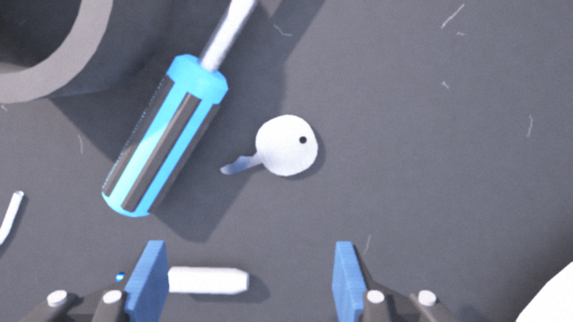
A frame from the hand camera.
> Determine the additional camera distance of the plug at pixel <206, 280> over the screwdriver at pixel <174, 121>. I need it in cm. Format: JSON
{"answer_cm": 3.6}
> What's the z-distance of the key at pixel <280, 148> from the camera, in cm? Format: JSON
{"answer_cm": 18.0}
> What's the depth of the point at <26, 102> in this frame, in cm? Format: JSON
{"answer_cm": 19.1}
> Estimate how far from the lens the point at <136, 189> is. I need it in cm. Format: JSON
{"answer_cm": 16.7}
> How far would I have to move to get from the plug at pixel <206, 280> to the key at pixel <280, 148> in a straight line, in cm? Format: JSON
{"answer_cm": 7.8}
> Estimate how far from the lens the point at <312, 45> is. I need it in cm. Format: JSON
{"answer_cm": 17.0}
